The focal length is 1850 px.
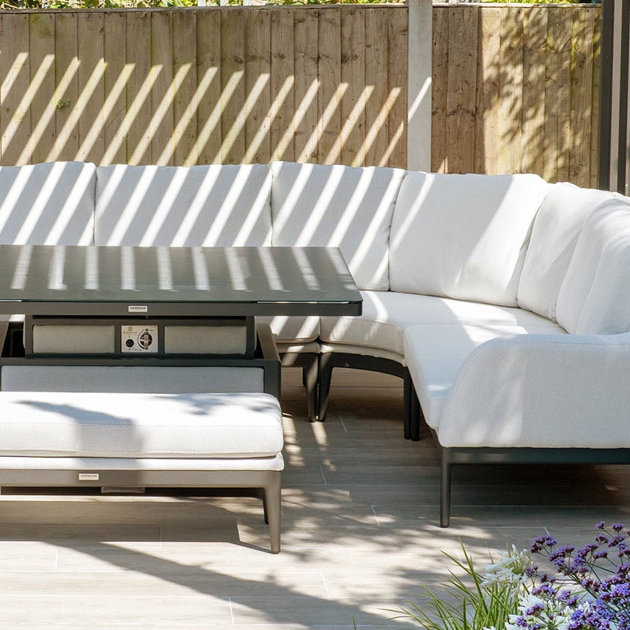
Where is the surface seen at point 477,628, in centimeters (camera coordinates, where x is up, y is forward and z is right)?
(-79, 475, 41)

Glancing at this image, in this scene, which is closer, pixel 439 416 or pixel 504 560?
pixel 504 560

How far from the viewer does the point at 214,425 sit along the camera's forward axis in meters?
6.28

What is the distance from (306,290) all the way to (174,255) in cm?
104

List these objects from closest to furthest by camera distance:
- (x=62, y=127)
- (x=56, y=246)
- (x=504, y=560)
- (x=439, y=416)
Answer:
(x=504, y=560)
(x=439, y=416)
(x=56, y=246)
(x=62, y=127)

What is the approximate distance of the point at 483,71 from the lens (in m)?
10.2

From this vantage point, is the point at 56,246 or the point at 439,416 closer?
the point at 439,416

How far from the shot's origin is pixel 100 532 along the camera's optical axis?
657 centimetres

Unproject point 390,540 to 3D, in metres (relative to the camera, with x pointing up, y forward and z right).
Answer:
(-0.79, 6.56, 0.26)

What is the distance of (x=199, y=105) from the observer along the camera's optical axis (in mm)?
10064

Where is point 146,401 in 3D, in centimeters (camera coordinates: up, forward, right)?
(-31, 648, -59)

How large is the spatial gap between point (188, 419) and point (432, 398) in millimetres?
1027

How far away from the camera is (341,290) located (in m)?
7.31

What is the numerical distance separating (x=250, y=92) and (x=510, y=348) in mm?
3902

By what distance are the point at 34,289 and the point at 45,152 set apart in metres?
2.99

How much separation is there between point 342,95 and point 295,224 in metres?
1.45

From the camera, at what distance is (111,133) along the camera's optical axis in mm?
10048

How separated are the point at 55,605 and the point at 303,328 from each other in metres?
2.73

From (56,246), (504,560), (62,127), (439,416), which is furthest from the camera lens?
(62,127)

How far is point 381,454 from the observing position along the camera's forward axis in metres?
7.69

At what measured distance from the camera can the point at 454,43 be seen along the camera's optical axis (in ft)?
33.5

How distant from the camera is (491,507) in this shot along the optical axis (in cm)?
700

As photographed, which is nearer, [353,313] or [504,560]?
[504,560]
